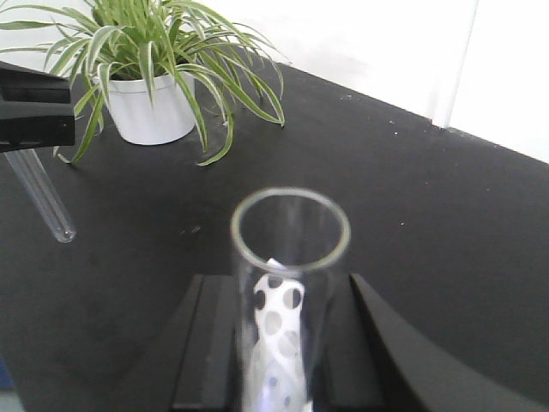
How far back is the spot at pixel (x=481, y=83) relative to the upright tube at (x=285, y=343), as seen by the camera? In meters, please.
0.608
How far back is the spot at pixel (x=71, y=42) relative to the spot at pixel (x=397, y=326), as seen by the camera? In meters, please.
0.535
How far back is the spot at pixel (x=463, y=357) relative to the spot at pixel (x=223, y=323), as seen by the camera? In meters, please.
0.333
How far back is the spot at pixel (x=103, y=22) relative to the spot at pixel (x=448, y=261), as seen by the camera? In meters, please.
0.142
Tell me how far it is between the upright tube at (x=285, y=343) and the spot at pixel (x=103, y=22). In meters, please.
0.701
How far would I have to move to get from the spot at pixel (x=463, y=357) to the spot at pixel (x=397, y=326) in a straight line? In meters, please.
0.399
